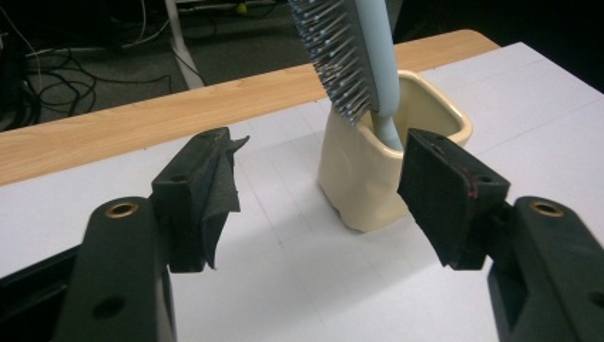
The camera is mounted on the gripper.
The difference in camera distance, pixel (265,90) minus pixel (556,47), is -24.6 cm.
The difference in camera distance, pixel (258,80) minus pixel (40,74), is -93.1 cm.
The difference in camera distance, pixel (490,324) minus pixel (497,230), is 16.0 cm.
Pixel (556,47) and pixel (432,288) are 70.2 cm apart.
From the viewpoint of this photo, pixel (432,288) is 25.1 cm away.
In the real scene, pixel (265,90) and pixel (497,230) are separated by 37.3 cm, point to point.
